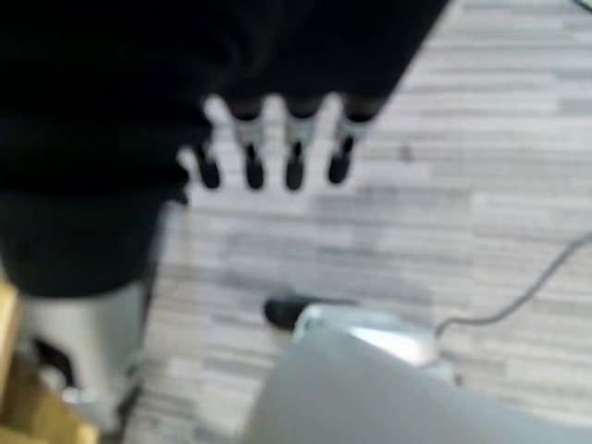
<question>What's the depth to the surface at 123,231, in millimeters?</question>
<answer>81 mm</answer>
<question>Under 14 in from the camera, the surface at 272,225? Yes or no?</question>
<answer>no</answer>
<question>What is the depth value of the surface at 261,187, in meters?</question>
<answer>0.185 m</answer>
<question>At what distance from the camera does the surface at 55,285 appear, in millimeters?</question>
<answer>86 mm</answer>
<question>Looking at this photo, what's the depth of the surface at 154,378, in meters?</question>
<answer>0.600 m</answer>
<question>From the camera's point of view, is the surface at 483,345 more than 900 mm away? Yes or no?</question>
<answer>no</answer>
